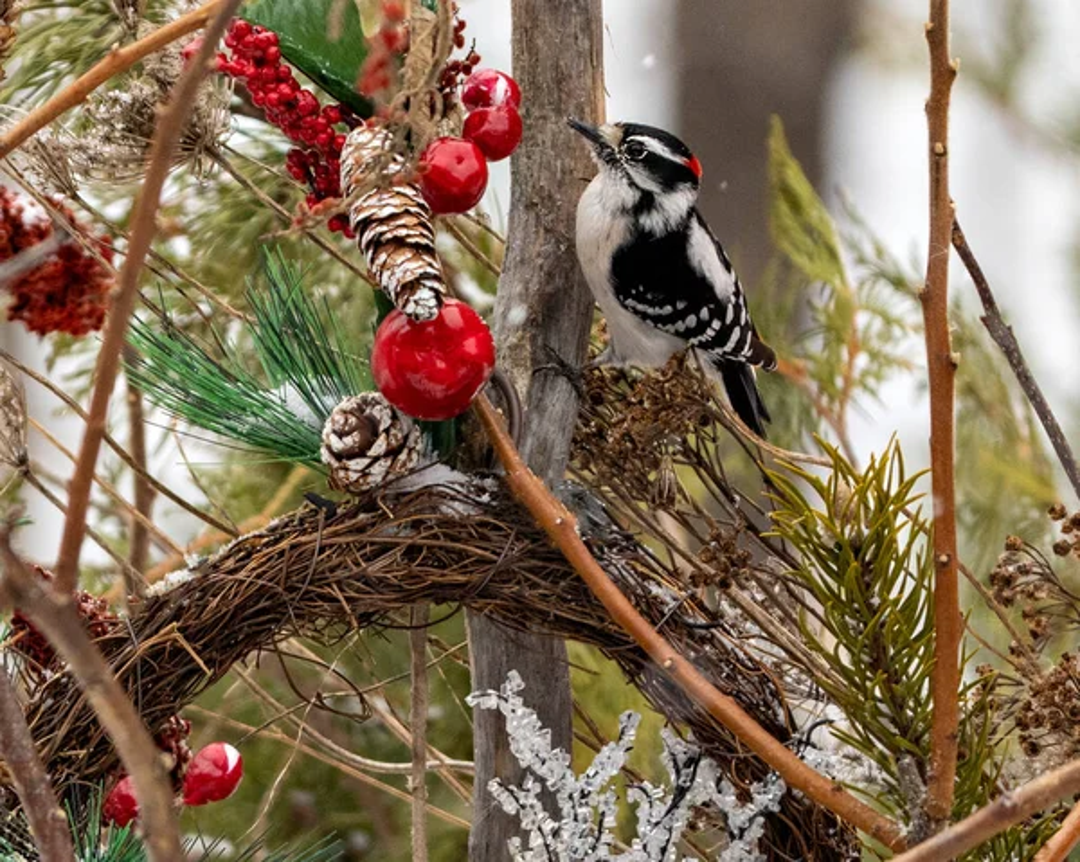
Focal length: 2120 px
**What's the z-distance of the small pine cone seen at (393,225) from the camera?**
78.7 cm

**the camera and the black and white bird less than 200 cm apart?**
yes

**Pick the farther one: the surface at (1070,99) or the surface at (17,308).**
the surface at (1070,99)

